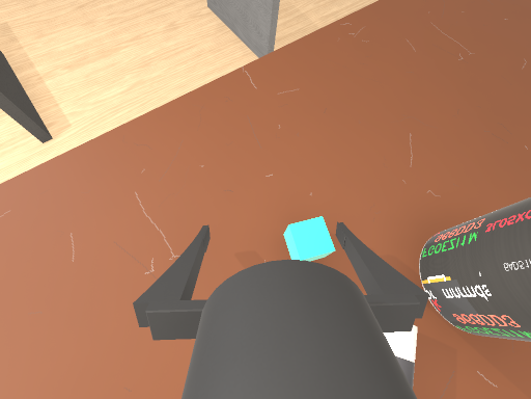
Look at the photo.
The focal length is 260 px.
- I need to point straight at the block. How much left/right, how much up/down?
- right: 2.2 centimeters / down: 0.3 centimeters
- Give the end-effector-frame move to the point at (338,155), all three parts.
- right: 6.0 centimeters / up: 3.5 centimeters / forward: 6.7 centimeters
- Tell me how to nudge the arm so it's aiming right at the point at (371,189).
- right: 8.4 centimeters / up: 1.1 centimeters
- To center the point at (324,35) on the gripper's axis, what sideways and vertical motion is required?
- right: 6.4 centimeters / up: 14.0 centimeters
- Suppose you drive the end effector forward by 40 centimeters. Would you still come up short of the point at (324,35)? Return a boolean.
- false
